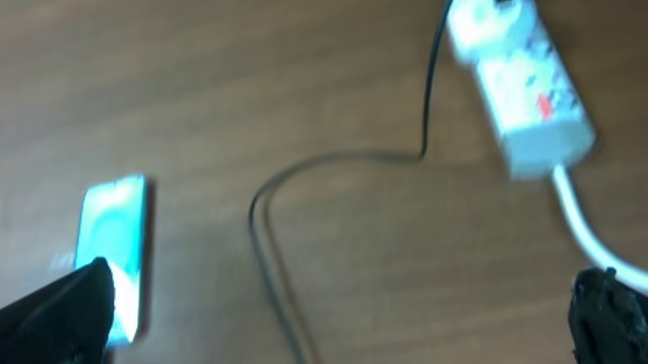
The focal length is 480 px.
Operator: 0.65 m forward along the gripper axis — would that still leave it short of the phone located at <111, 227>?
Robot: No.
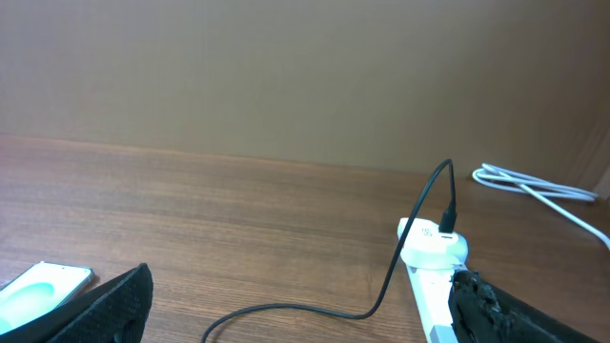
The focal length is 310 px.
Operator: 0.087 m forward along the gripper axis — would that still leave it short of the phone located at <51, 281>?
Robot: Yes.
